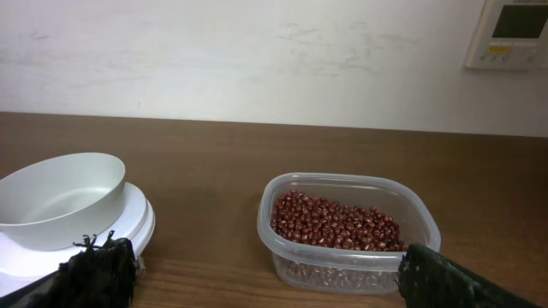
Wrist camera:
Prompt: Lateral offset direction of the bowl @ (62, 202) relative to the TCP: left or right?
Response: left

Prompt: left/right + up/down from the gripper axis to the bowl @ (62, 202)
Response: 9.4 in to the left / 4.3 in down

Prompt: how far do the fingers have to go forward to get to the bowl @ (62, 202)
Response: 7.4 in

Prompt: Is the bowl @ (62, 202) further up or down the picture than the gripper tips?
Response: up

